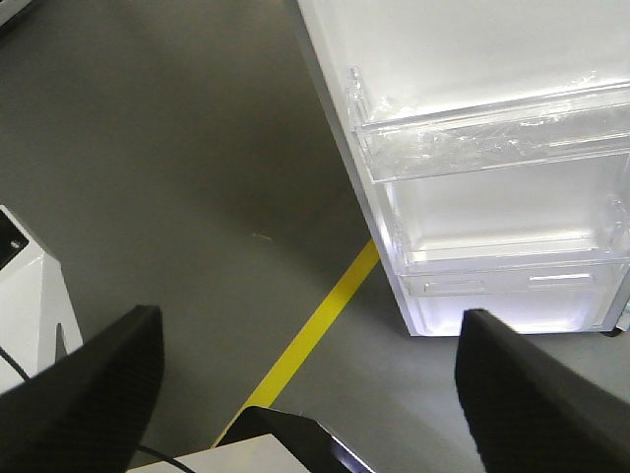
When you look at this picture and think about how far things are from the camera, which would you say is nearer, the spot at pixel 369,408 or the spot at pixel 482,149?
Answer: spot at pixel 482,149
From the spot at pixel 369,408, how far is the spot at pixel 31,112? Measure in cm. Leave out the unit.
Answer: 191.4
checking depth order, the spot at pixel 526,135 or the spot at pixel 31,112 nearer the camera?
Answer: spot at pixel 526,135
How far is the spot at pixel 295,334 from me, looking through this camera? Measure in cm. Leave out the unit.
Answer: 114.5
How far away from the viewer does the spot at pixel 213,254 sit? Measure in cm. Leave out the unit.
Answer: 136.1
